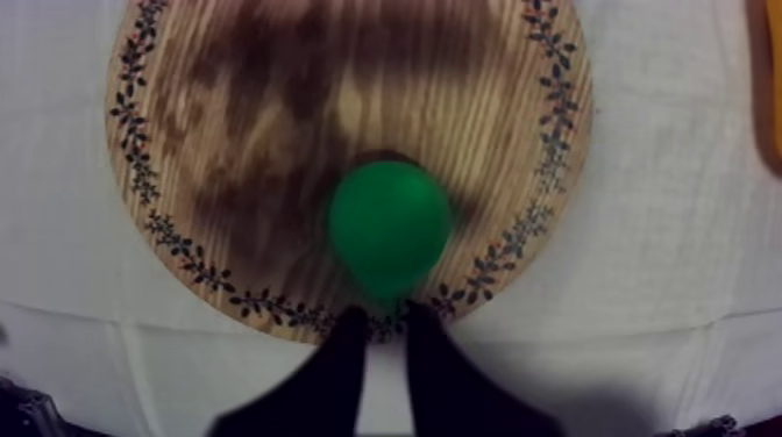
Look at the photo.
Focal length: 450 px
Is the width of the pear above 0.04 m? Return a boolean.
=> true
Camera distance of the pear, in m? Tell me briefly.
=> I'd estimate 0.225 m.
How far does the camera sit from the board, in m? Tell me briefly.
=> The board sits about 0.253 m away.
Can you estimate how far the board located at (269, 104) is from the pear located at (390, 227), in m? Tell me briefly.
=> They're about 0.106 m apart.
